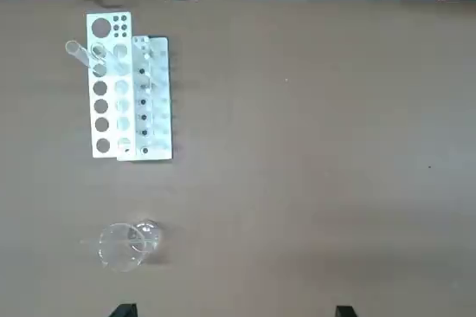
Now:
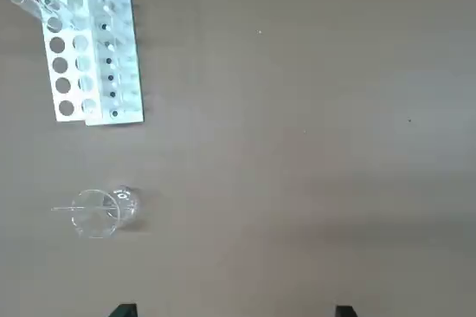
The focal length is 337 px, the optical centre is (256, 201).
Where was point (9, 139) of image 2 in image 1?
[45, 170]
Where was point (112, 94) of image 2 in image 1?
[144, 133]
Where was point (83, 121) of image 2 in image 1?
[116, 157]
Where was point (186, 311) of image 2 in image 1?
out of view
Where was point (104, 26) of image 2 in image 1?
[141, 71]
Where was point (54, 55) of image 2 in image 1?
[97, 97]
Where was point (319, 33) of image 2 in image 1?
[343, 82]
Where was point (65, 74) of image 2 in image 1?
[105, 115]
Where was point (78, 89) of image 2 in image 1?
[115, 128]
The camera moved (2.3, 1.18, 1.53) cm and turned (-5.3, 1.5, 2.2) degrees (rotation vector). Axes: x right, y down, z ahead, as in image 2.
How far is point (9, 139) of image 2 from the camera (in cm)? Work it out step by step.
Same point in image 1: (45, 170)
Lens distortion: small
Corrected for the turn = (45, 170) rotated by (5.3, -1.5, -2.2) degrees = (28, 146)
Disparity in x = 28 − 9 = 19 px
Pixels from centre = 28 − 256 = -228 px
Depth = (focal length × move right − pixels from centre × move ahead) / disparity = (337 × 2.3 − (-228) × 1.53) / 19 = (775.1 − (-348.84)) / 19 = 1123.94 / 19 = 59.2 cm
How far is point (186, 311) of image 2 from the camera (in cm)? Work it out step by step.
Same point in image 1: out of view, so can't triangulate
Estimated depth ≈ 64.1 cm
